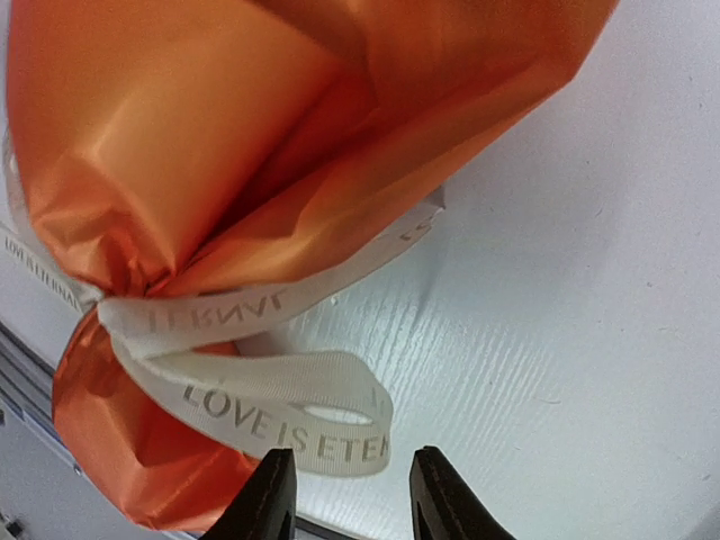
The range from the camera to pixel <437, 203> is 158 mm.
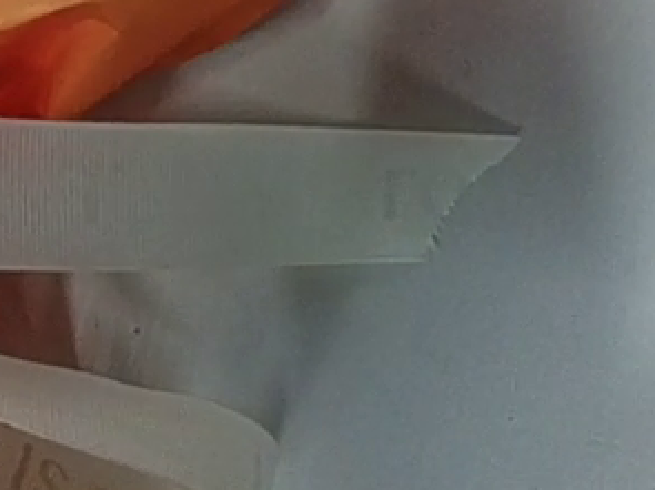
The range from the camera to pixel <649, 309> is 134 mm.
